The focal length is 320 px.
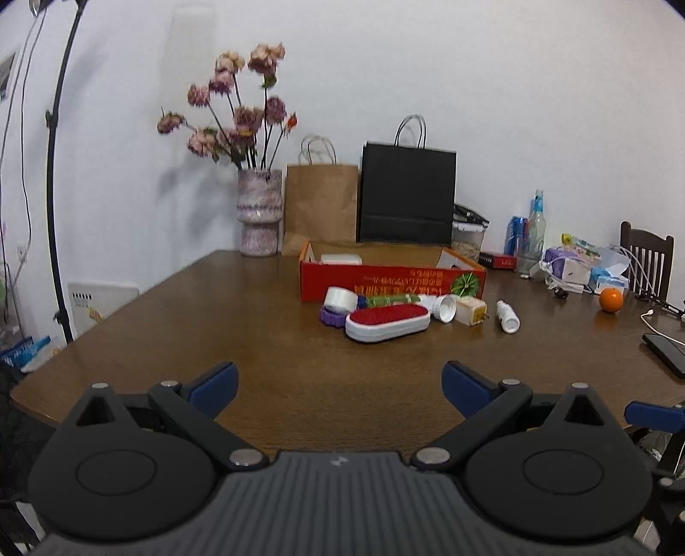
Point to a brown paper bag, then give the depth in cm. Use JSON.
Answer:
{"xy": [321, 205], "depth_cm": 88.0}

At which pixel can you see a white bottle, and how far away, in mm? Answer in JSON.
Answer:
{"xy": [507, 316], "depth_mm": 455}

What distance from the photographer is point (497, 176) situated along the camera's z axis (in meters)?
0.909

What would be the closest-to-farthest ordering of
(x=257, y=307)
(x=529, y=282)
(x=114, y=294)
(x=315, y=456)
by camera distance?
1. (x=315, y=456)
2. (x=257, y=307)
3. (x=529, y=282)
4. (x=114, y=294)

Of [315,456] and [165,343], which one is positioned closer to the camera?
[315,456]

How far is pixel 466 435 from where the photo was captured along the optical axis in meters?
0.067

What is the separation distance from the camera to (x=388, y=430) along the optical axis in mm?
254

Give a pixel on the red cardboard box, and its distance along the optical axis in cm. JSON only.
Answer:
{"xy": [392, 282], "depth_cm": 53.3}

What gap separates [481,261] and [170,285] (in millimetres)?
865

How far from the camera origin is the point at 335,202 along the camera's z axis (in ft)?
2.865

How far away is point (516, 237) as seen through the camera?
918 mm

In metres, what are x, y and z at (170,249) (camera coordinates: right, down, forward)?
(-0.587, -0.120, 0.985)

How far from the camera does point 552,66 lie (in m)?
0.770

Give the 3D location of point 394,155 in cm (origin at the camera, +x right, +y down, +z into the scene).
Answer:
(14.3, -34.7, 80.4)

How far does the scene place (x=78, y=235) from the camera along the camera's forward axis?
3.138 feet

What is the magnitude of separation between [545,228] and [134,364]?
3.740ft

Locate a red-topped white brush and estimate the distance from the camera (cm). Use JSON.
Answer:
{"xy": [387, 321], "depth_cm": 41.2}

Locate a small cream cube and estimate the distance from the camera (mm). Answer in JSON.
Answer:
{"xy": [469, 311], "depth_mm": 472}

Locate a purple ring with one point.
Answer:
[330, 316]

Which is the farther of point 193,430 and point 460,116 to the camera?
point 460,116

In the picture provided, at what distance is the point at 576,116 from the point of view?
822 mm

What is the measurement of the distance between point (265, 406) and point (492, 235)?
941mm

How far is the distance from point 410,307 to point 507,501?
429 mm
